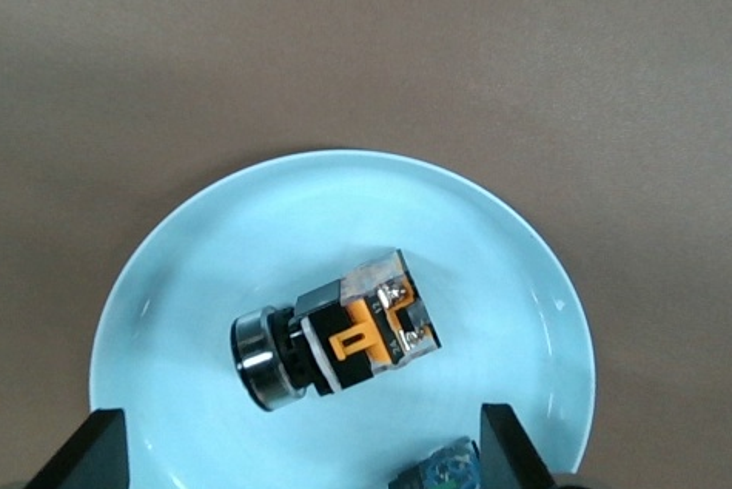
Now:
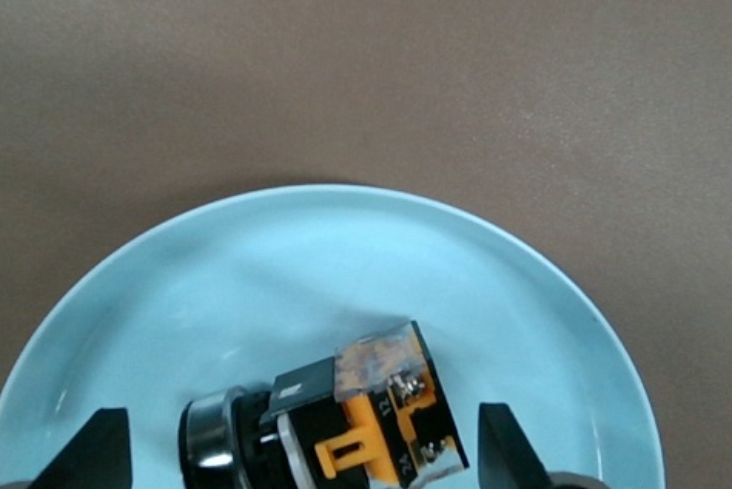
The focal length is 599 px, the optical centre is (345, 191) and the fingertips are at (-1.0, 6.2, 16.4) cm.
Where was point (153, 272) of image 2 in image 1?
[196, 230]
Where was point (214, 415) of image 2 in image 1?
[255, 326]
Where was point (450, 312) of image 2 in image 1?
[428, 242]
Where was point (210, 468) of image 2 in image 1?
[256, 364]
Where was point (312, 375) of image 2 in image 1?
[324, 292]
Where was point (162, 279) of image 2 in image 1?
[204, 235]
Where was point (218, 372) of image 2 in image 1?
[254, 298]
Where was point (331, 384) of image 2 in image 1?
[338, 295]
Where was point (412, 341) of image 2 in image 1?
[396, 262]
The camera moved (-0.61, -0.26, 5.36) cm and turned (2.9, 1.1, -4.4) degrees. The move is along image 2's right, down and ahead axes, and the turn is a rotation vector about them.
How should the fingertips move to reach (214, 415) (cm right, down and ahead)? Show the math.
Same point in image 1: (255, 326)
Lens distortion: small
With the camera's turn undone = (255, 326) rotated by (-2.9, -1.1, 4.4) degrees = (231, 351)
Disparity in y = 351 − 415 = -64 px
Pixels from centre = 351 − 191 = 160 px
Depth = (focal length × move down − pixels from centre × move ahead) / disparity = (599 × (-0.26) − 160 × 5.36) / (-64) = (-155.74 − 857.6) / (-64) = -1013.34 / (-64) = 15.8 cm
Right of the camera = (x − centre x) × depth / focal length = (214 − 345) × 15.8 / 599 = -3.5 cm
Down from the camera = (y − centre y) × depth / focal length = (415 − 191) × 15.8 / 599 = 5.9 cm
From the fingertips = (right, down, depth) − fingertips = (-3.5, 5.9, 15.8) − (-1.0, 6.2, 16.4) = (-2.5, -0.3, -0.6) cm
Between the fingers? maybe
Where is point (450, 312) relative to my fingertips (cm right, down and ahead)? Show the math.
Same point in image 1: (428, 242)
Lens distortion: small
With the camera's turn undone = (428, 242) rotated by (-2.9, -1.1, 4.4) degrees = (411, 278)
Disparity in x = 411 − 450 = -39 px
Pixels from centre = 411 − 345 = 66 px
Depth = (focal length × move right − pixels from centre × move ahead) / disparity = (599 × (-0.61) − 66 × 5.36) / (-39) = (-365.39 − 353.76) / (-39) = -719.15 / (-39) = 18.4 cm
Right of the camera = (x − centre x) × depth / focal length = (450 − 345) × 18.4 / 599 = 3.2 cm
Down from the camera = (y − centre y) × depth / focal length = (312 − 191) × 18.4 / 599 = 3.7 cm
From the fingertips = (right, down, depth) − fingertips = (3.2, 3.7, 18.4) − (-1.0, 6.2, 16.4) = (4.2, -2.5, 2.0) cm
Between the fingers? no
